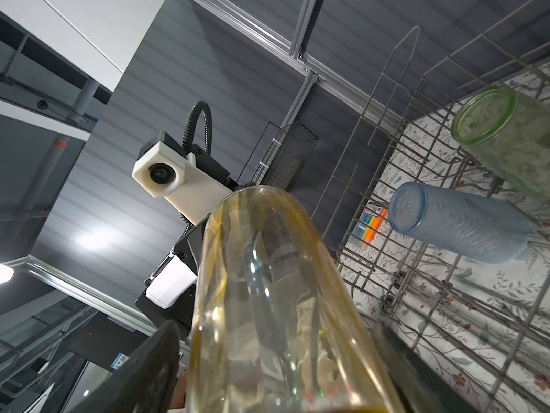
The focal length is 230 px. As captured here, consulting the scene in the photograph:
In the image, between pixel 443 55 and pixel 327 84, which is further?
pixel 327 84

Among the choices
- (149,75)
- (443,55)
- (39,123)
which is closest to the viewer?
(443,55)

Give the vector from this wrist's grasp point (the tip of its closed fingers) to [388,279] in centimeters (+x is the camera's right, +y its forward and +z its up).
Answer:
(25.6, 42.8, -10.4)

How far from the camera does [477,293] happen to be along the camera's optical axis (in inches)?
13.69

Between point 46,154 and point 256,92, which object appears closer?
point 256,92

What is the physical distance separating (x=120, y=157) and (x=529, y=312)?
1.009 meters

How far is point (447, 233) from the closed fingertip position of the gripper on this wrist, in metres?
0.285

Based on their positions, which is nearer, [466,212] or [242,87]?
[466,212]

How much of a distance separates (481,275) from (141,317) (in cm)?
94.0

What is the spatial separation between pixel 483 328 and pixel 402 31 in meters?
0.599

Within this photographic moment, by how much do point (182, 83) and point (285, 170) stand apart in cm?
45.7

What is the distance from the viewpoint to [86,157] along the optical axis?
769 millimetres

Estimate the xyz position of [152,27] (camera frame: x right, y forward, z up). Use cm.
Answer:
(-41.5, 77.1, 57.1)

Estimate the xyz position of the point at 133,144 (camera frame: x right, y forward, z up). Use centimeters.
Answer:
(-48.2, 78.4, 19.9)

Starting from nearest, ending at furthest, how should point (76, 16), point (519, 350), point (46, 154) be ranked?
1. point (519, 350)
2. point (76, 16)
3. point (46, 154)

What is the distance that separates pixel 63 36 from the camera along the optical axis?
1.594 meters

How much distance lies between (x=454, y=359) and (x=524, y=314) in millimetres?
105

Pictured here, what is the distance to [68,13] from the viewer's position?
1.525 m

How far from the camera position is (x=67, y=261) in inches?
30.73

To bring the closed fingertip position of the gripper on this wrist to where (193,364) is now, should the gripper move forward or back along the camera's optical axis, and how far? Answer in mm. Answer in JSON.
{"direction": "back", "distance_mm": 18}

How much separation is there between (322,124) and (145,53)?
0.655 metres

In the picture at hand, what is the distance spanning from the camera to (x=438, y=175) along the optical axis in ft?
1.701

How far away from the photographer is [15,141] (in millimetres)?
1982

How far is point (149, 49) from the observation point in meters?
0.773

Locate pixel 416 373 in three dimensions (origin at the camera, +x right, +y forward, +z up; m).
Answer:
(0.041, 0.068, -0.045)

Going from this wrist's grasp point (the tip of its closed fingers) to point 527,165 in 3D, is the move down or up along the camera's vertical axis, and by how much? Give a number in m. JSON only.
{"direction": "up", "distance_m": 0.089}

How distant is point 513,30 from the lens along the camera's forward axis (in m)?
0.436
